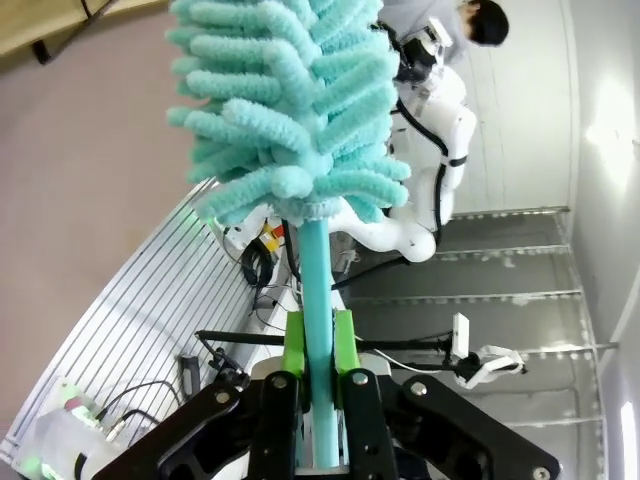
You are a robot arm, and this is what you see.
The distance between the lens and point (603,274) is 2.52 meters.
The distance from the camera to point (527,106) is 2.98 meters.
Point (617,292) is at a depth of 2.21 meters.
Comparing point (62,206) and point (306,129), the more distant object is point (62,206).
The real-world distance between point (412,447) and point (306,129) is approximately 0.10 meters.
Out of point (581,270) and point (412,447), the one further from the camera is point (581,270).
